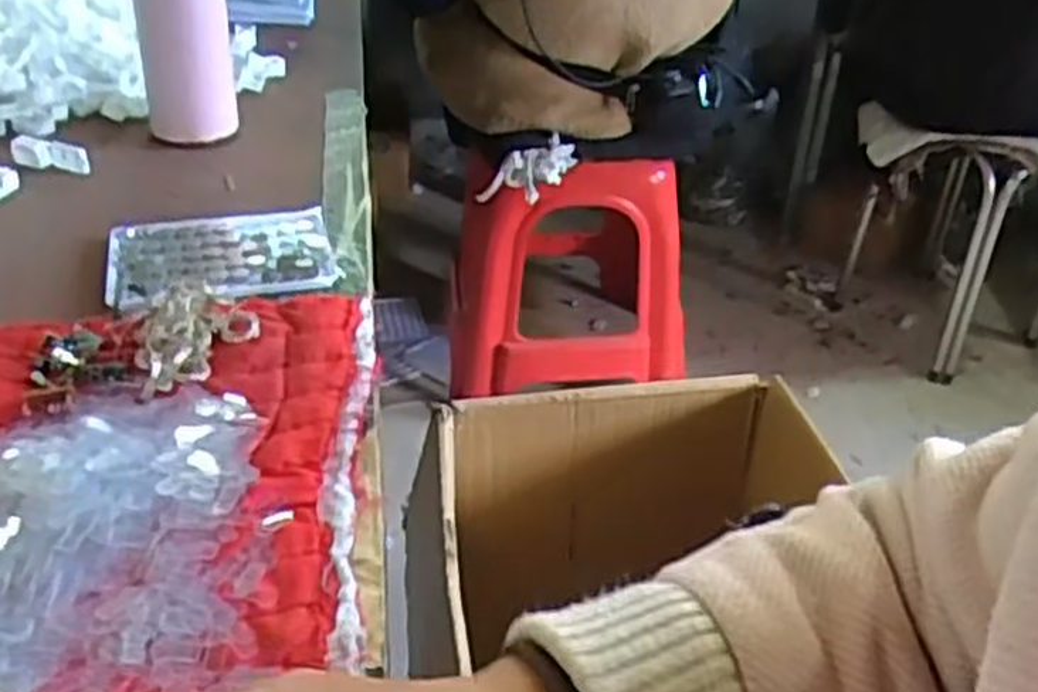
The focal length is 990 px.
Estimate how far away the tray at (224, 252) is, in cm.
62.4
